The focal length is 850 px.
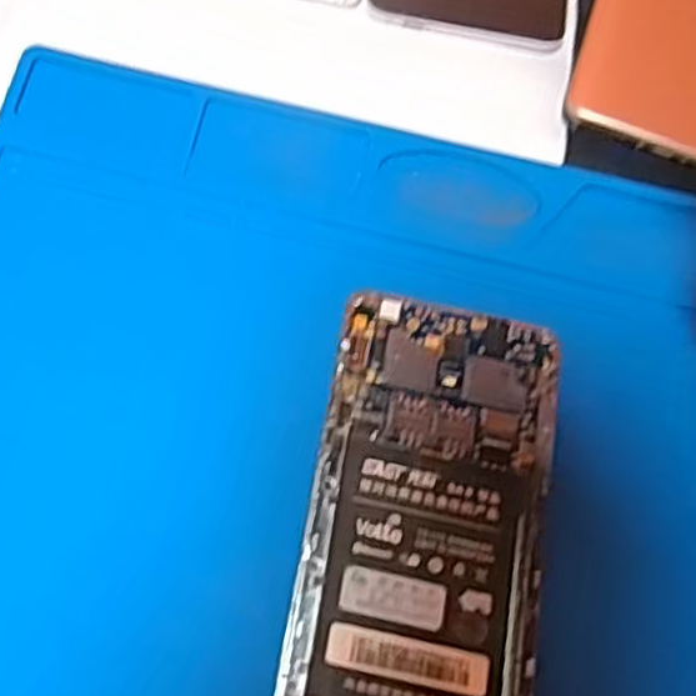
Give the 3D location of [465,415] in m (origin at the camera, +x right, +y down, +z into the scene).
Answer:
(0.036, 0.020, 0.275)

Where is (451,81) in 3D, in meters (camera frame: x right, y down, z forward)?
(0.038, -0.099, 0.313)

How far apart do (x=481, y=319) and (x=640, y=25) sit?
13.8 centimetres

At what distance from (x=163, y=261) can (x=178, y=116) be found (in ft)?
0.173

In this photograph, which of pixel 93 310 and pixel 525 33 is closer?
pixel 93 310

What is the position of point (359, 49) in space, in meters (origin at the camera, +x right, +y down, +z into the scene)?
(0.004, -0.111, 0.309)

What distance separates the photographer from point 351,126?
30.2cm

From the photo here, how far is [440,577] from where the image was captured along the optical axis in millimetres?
265

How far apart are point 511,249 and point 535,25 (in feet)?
0.294

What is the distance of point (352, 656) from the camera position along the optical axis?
25.6 centimetres

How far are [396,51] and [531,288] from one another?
100mm

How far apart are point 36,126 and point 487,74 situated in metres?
0.166

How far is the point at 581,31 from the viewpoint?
0.322 metres

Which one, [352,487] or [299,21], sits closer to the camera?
[352,487]

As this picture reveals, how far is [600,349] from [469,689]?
4.50 inches

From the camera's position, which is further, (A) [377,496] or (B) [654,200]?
(B) [654,200]

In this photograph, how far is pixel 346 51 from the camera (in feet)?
1.011

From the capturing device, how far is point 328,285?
0.954ft

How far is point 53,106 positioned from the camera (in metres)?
0.284

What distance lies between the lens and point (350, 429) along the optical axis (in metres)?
0.268

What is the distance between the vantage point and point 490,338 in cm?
28.2
